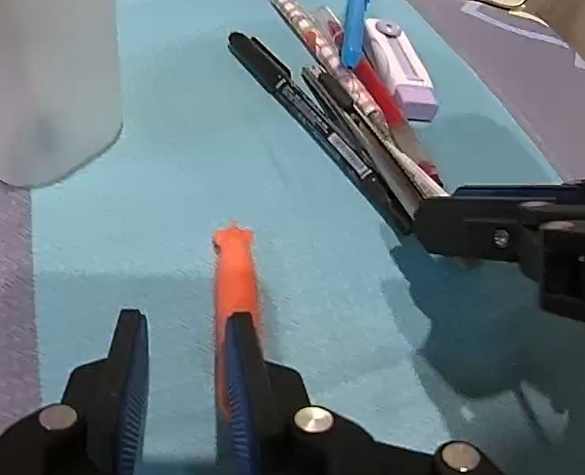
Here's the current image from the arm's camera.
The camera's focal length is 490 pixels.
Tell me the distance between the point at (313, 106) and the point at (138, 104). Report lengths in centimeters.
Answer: Roughly 7.8 cm in a straight line.
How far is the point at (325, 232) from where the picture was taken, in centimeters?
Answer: That's 18.0 cm.
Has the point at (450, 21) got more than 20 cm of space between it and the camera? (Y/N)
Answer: Y.
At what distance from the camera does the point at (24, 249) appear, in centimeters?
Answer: Somewhere near 15.0 cm.
